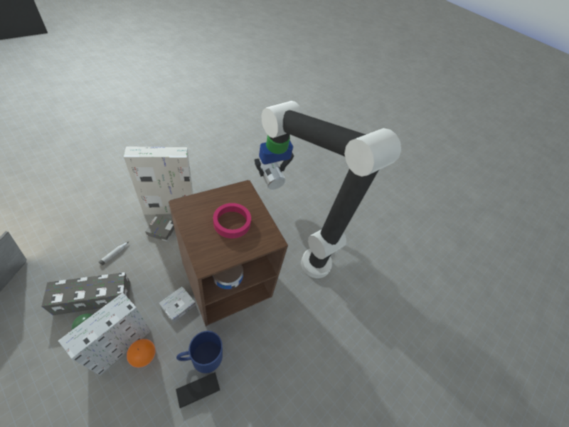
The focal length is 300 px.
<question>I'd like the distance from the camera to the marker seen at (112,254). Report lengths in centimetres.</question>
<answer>Approx. 102.7 cm</answer>
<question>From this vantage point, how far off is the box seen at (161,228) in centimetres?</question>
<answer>Approx. 110.5 cm</answer>
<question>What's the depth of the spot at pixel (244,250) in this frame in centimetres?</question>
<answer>Approx. 74.6 cm</answer>
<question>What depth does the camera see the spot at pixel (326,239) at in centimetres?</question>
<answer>Approx. 95.3 cm</answer>
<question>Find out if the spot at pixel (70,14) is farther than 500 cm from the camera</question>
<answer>No</answer>
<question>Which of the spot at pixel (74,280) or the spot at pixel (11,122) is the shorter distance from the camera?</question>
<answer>The spot at pixel (74,280)</answer>
